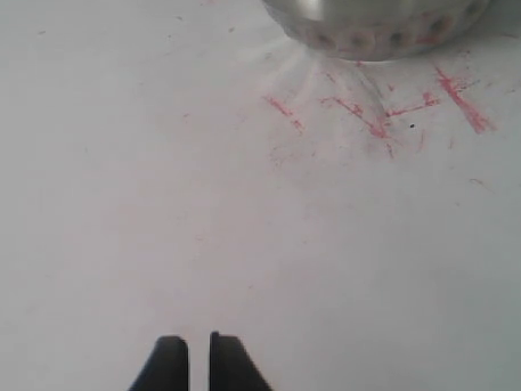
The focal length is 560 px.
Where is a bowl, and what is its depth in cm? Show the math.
Position in the image: (374, 17)
Edge pixels: (275, 20), (477, 20)
Apparent size = 477 − 275 = 202 px
Actual size ≈ 11.9 cm
Depth = focal length × actual size / apparent size = 560 × 11.9 / 202 = 33.0 cm
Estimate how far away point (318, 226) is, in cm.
32.3
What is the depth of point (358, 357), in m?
0.275
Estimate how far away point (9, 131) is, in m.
0.445
